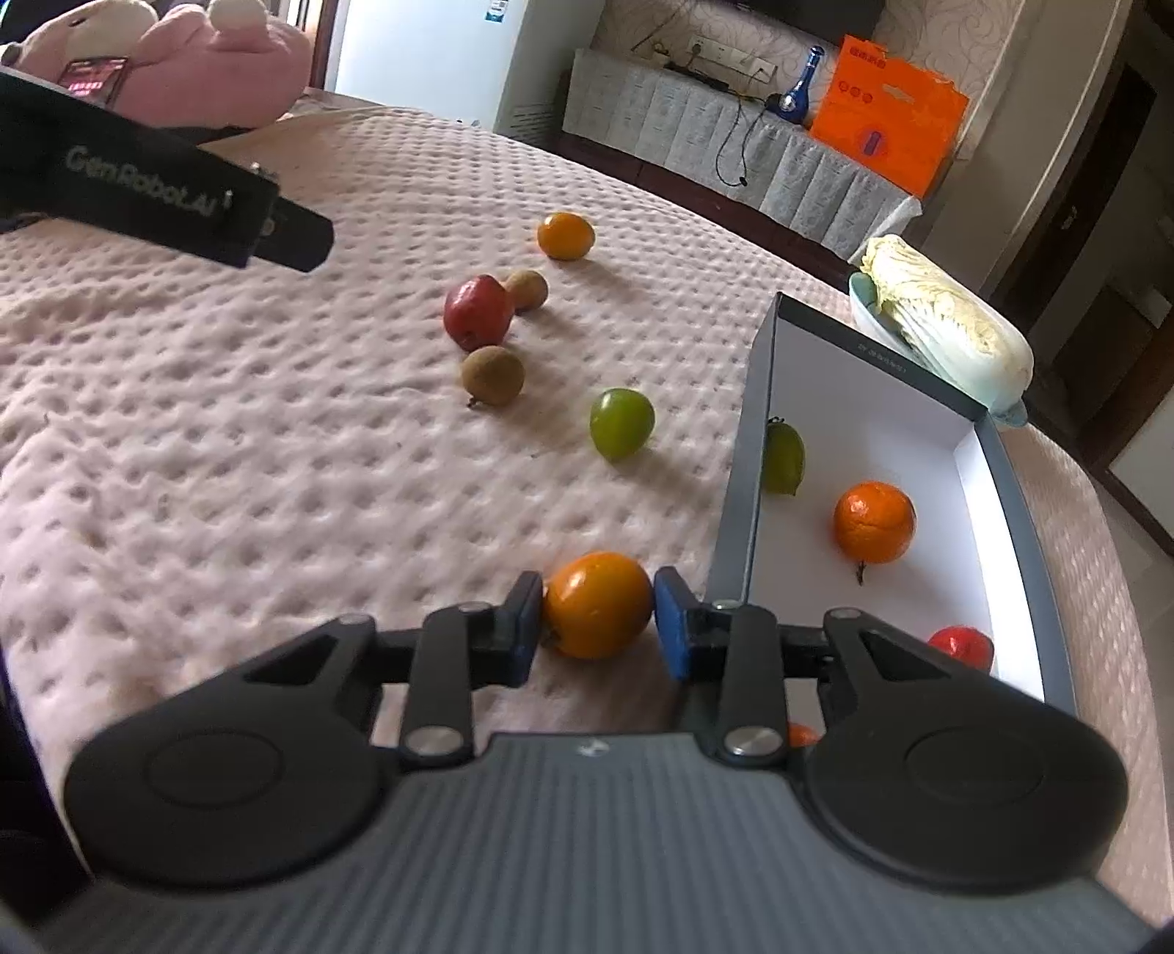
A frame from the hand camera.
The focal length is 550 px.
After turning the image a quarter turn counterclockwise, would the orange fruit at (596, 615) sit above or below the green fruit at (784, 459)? below
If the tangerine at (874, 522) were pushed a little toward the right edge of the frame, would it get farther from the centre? yes
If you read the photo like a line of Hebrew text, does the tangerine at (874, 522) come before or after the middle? before
